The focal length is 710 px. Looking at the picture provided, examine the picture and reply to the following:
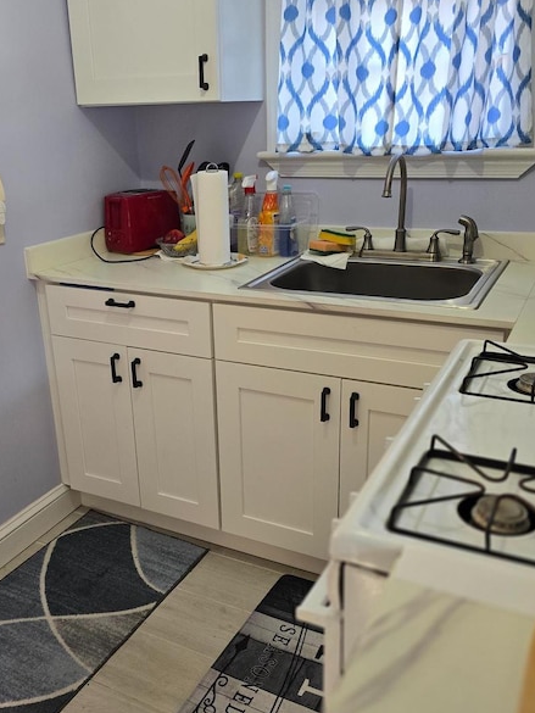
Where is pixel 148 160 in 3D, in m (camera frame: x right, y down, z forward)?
(-0.46, -0.75, 2.72)

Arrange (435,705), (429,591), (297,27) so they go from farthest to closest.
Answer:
(297,27), (429,591), (435,705)

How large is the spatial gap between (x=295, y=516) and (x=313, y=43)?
149cm

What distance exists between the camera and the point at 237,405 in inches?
82.8

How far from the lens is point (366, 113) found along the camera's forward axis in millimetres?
2276

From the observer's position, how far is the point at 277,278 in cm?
221

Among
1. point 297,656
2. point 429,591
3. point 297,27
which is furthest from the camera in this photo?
point 297,27

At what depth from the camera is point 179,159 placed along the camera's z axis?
105 inches

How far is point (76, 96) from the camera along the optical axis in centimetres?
239

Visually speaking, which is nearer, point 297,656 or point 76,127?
point 297,656

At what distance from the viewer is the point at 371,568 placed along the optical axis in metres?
0.85

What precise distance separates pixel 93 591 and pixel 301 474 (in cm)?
75

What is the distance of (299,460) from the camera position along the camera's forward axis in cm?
206

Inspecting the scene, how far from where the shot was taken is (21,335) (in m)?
2.28

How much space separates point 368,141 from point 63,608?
174 cm

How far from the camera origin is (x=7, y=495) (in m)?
2.28

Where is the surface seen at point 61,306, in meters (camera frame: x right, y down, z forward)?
(-0.68, -0.16, 2.29)

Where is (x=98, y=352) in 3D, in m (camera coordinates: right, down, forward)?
(-0.55, -0.01, 2.28)

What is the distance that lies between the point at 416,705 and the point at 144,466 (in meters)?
1.79

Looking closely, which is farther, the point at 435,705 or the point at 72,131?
the point at 72,131

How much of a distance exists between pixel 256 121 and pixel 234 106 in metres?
0.10

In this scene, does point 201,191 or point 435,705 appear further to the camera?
point 201,191

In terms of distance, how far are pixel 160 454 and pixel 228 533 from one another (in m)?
0.34
